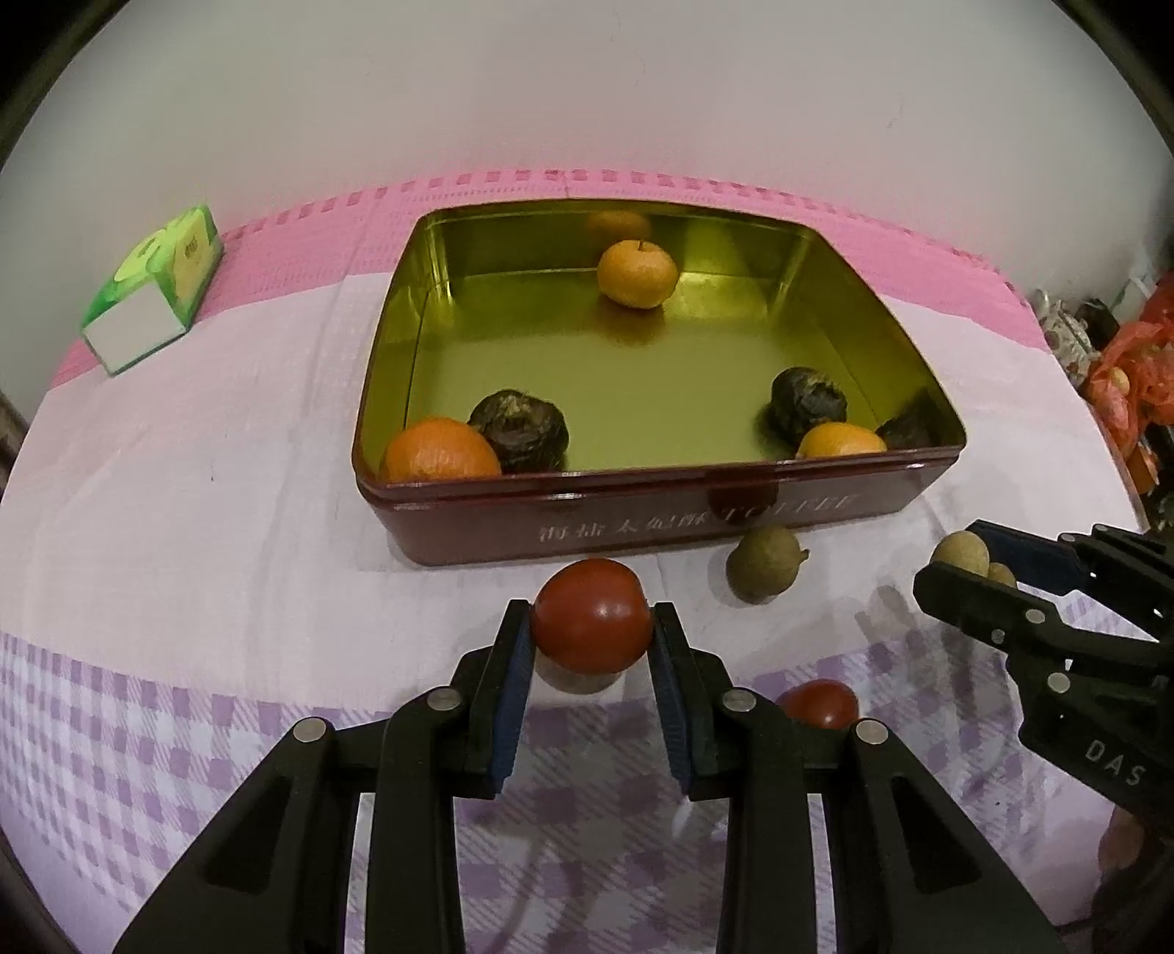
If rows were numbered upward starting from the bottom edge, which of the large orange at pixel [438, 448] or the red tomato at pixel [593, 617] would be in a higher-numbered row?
the large orange

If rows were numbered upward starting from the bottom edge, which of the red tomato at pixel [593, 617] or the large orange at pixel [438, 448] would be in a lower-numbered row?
the red tomato

